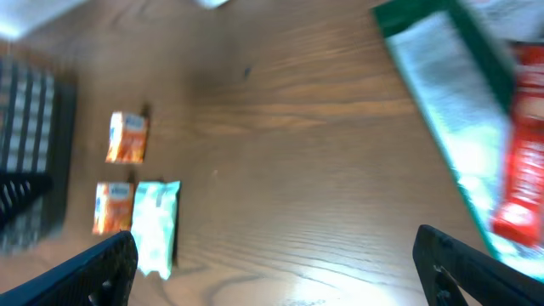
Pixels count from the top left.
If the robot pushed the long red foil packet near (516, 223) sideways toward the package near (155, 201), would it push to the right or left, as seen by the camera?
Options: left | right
left

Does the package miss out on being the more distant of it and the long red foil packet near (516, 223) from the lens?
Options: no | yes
no

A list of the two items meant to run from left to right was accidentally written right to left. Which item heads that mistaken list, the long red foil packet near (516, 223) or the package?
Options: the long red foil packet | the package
the long red foil packet

